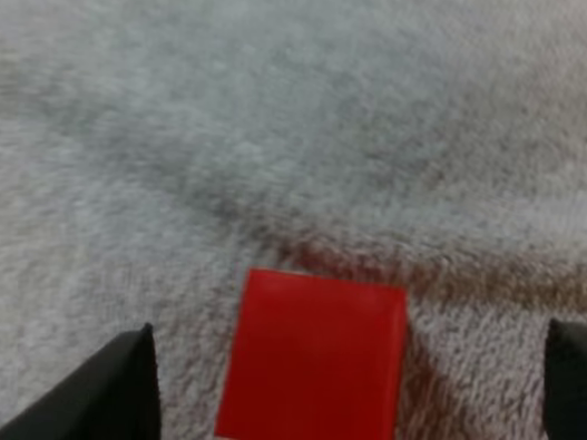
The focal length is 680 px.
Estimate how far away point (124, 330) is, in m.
0.202
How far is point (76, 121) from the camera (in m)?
0.228
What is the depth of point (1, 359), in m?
0.204
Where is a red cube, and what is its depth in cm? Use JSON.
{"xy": [316, 364], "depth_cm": 15.1}
